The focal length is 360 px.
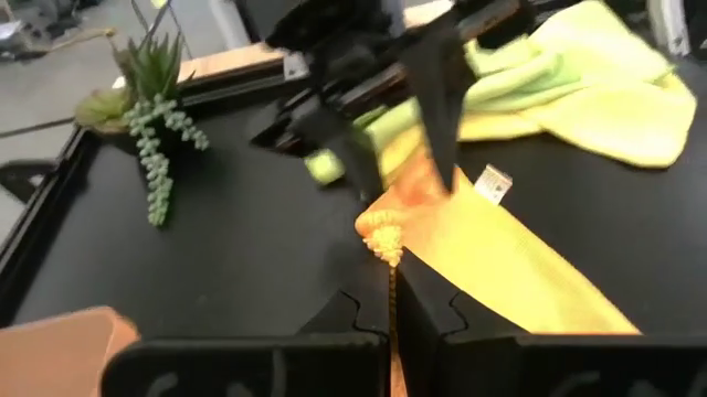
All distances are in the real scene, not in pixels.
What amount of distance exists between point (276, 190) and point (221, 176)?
75 millimetres

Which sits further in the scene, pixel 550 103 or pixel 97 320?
pixel 550 103

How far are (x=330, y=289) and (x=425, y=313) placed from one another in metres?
0.22

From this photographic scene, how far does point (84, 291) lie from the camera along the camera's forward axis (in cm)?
32.2

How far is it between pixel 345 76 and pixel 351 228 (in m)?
0.14

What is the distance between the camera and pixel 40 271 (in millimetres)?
348

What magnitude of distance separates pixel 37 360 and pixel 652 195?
0.48 m

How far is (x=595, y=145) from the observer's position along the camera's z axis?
320 millimetres

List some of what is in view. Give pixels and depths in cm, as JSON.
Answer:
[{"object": "white tag", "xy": [493, 183], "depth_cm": 32.0}]

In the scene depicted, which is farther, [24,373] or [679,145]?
[679,145]

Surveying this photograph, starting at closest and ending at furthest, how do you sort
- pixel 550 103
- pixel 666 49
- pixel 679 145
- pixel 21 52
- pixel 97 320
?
1. pixel 97 320
2. pixel 679 145
3. pixel 550 103
4. pixel 666 49
5. pixel 21 52

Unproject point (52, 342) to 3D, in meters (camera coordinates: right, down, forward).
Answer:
(-0.202, 0.093, 0.236)

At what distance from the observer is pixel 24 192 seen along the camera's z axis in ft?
1.41

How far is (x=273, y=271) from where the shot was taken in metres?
0.30

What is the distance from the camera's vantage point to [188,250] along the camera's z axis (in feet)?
1.09

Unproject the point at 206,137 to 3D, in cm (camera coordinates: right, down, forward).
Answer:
(-18.8, -8.2, 44.6)

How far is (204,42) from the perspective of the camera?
238.1 cm

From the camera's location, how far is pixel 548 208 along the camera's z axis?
296 mm
